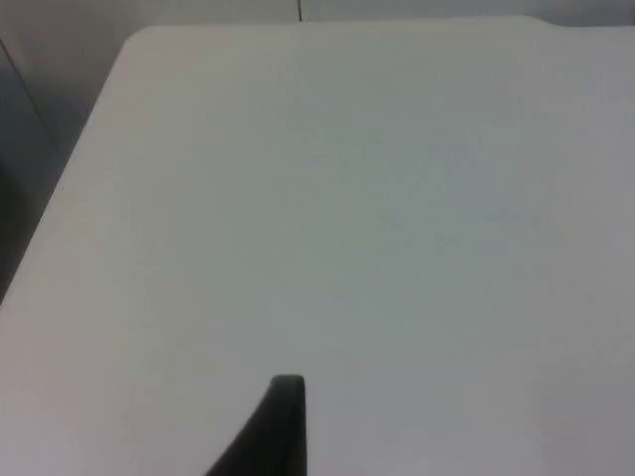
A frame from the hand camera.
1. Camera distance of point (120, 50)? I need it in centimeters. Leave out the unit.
79.3
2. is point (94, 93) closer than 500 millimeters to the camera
No.
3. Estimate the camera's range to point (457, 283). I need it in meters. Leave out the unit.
0.484
